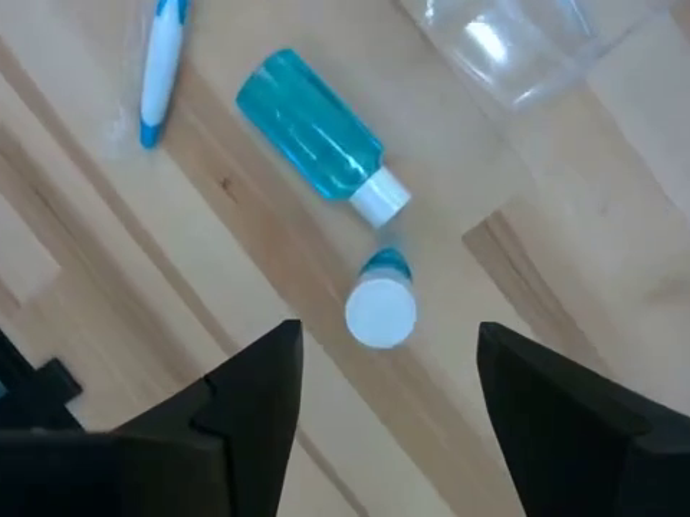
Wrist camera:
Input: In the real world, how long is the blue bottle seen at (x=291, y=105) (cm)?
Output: 8.8
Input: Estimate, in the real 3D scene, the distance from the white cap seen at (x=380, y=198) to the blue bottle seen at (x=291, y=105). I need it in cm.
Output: 5.7
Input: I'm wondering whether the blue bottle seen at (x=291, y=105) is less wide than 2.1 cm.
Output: No.
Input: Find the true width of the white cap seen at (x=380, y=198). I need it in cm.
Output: 2.2
